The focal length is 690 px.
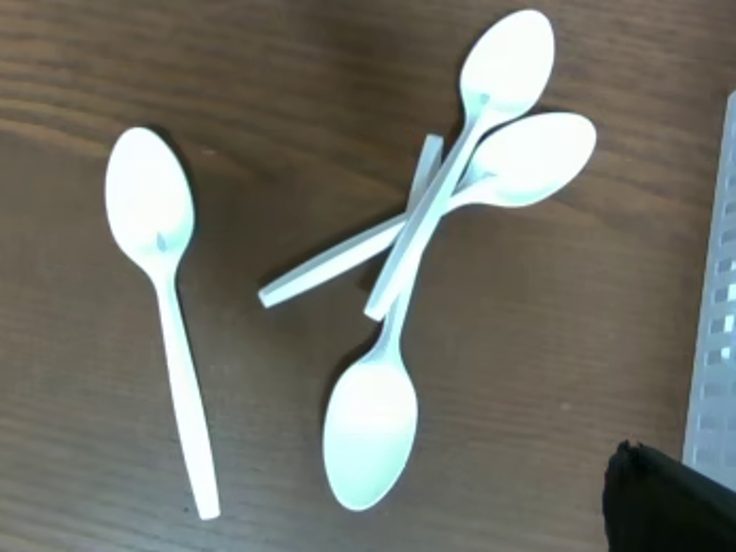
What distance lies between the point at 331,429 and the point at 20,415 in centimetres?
13.2

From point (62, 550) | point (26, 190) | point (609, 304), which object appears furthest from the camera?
point (609, 304)

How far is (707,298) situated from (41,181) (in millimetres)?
304

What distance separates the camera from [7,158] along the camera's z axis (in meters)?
0.296

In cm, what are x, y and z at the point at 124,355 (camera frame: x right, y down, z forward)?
(-10.5, 3.4, 28.8)

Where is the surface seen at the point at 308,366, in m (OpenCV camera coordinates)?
(-0.026, 0.039, 0.299)

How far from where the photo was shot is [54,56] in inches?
12.10

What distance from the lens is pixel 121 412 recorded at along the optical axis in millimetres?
284

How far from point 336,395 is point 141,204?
11.8cm

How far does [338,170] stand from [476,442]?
0.435 feet

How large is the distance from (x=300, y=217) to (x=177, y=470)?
0.121 metres

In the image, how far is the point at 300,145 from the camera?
0.316 m

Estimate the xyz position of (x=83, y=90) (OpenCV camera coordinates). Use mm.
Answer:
(-134, -87, 306)

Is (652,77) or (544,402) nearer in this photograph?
(544,402)

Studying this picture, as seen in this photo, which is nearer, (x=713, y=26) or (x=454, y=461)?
(x=454, y=461)

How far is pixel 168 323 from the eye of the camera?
0.290 meters

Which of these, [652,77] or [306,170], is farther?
[652,77]

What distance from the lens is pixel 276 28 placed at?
1.067 ft

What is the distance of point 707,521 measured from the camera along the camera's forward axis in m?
0.080

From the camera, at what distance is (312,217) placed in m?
0.311

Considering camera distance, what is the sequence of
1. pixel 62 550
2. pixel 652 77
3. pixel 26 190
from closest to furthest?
pixel 62 550 → pixel 26 190 → pixel 652 77

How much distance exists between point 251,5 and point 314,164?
8.8 centimetres

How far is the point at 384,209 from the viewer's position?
1.038ft
